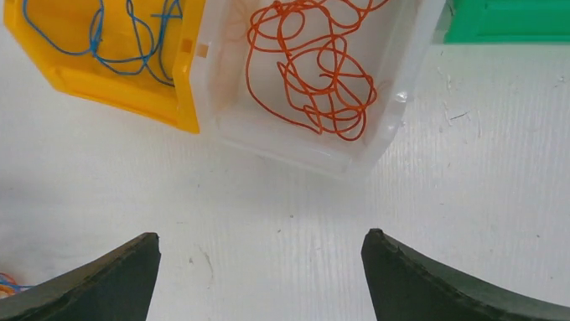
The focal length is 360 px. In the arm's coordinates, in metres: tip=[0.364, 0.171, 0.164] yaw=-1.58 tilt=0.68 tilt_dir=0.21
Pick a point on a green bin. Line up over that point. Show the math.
Green bin: pixel (531, 18)
Going straight down, the gripper lands at: (290, 172)
Offset right in the image ~ 0.140 m
Offset up in the image ~ 0.098 m
Image right, in the arm's axes = (cos(yaw), sin(yaw)) = (cos(-1.58), sin(-1.58)) = (-0.009, -1.000)
Image up, in the arm's axes = (-sin(yaw), cos(yaw)) = (1.000, -0.009)
Move = offset right * image right + offset up * image up = 0.140 * (-0.009, -1.000) + 0.098 * (1.000, -0.009) = (0.097, -0.141) m
Target = tip + move = (0.364, 0.171) + (0.097, -0.141) = (0.461, 0.030) m
Distance to move = sqrt(0.097**2 + (-0.141)**2) = 0.171 m
Already lined up (within 0.02 m)? 0.171 >= 0.02, so no
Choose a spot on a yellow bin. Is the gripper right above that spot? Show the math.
Yellow bin: pixel (109, 74)
Going straight down, the gripper lands at: (290, 172)
Offset right in the image ~ -0.126 m
Offset up in the image ~ 0.074 m
Image right, in the arm's axes = (cos(yaw), sin(yaw)) = (cos(-1.58), sin(-1.58)) = (-0.009, -1.000)
Image up, in the arm's axes = (-sin(yaw), cos(yaw)) = (1.000, -0.009)
Move = offset right * image right + offset up * image up = -0.126 * (-0.009, -1.000) + 0.074 * (1.000, -0.009) = (0.075, 0.125) m
Target = tip + move = (0.364, 0.171) + (0.075, 0.125) = (0.439, 0.296) m
Distance to move = sqrt(0.075**2 + 0.125**2) = 0.146 m
Lined up (within 0.02 m)? 0.146 >= 0.02, so no
